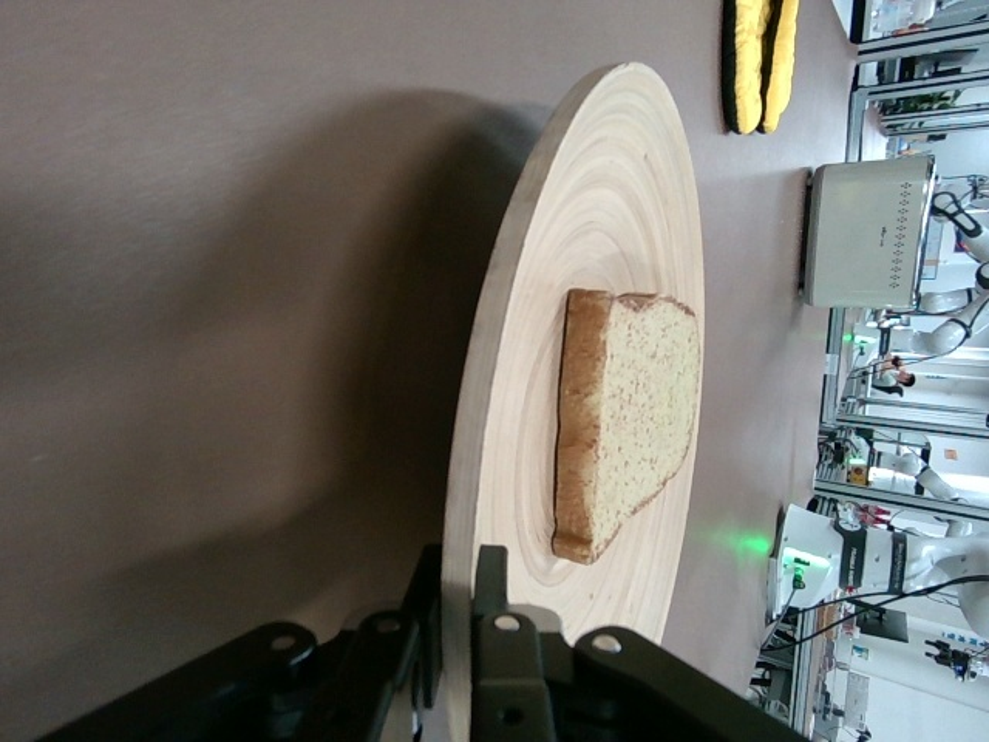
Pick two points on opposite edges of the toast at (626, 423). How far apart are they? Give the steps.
Actual span ≈ 10.9 cm
Edges: (619, 533), (635, 294)
Apparent span = √((635 − 619)² + (533 − 294)²) = 240 px
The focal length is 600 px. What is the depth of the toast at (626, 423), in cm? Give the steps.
Distance = focal length × actual span / apparent span = 600 × 10.9 / 240 = 27.2 cm
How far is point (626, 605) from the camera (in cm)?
33.0
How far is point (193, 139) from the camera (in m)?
0.14
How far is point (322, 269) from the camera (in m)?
0.18
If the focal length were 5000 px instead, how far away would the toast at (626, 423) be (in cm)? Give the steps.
Distance = focal length × actual span / apparent span = 5000 × 10.9 / 240 = 227.1 cm
